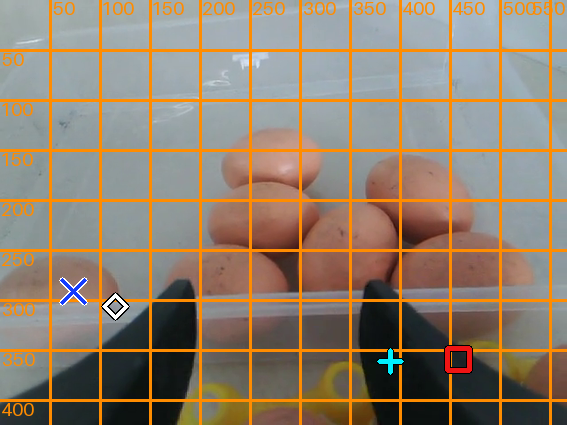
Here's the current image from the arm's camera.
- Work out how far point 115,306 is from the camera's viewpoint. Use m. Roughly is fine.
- 0.17 meters
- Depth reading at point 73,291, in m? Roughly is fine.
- 0.20 meters
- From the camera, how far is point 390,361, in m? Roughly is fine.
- 0.09 meters
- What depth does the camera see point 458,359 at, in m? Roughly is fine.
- 0.08 meters
